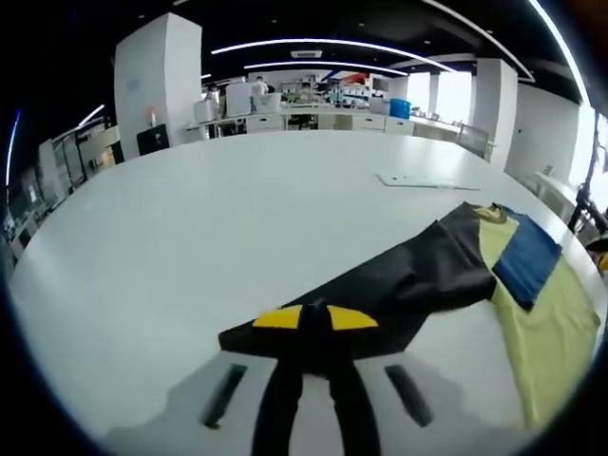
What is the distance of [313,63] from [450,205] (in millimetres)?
6619

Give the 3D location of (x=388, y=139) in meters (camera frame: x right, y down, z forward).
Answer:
(0.311, -0.354, 0.732)

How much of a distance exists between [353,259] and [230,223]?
0.179 m

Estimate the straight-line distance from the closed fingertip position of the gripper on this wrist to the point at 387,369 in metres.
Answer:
0.074

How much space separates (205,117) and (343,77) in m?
5.318

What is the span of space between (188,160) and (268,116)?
1.622 m

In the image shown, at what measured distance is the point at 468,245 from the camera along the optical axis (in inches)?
8.29

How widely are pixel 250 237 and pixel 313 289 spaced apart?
0.117 meters

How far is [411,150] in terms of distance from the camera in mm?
605

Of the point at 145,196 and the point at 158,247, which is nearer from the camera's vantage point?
the point at 158,247

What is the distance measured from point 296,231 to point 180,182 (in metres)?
0.376

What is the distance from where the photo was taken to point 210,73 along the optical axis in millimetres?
4033

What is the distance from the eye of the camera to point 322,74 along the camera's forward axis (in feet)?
16.568

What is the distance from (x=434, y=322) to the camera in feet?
0.464

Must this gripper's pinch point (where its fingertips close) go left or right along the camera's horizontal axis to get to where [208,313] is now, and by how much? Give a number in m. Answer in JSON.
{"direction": "left", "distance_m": 0.094}

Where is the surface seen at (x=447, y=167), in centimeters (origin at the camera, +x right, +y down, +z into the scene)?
(40.3, -17.1, 48.2)

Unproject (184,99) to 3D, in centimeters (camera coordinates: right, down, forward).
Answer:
(-165.5, -163.2, 182.4)

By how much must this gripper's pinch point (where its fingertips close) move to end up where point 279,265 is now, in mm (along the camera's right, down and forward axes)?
(-32, -7, 86)

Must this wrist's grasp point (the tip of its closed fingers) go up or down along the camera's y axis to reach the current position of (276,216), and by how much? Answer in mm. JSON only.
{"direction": "up", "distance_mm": 64}

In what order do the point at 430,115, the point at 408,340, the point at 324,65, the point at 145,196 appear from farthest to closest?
the point at 324,65
the point at 430,115
the point at 145,196
the point at 408,340

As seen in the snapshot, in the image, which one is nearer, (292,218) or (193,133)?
(292,218)

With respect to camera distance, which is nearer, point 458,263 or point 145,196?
point 458,263

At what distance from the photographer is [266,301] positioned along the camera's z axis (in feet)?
0.565

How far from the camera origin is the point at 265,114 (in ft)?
6.160

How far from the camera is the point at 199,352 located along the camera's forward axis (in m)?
0.121

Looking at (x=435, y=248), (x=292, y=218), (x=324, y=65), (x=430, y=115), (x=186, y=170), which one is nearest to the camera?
(x=435, y=248)

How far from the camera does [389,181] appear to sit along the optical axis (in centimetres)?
37.0
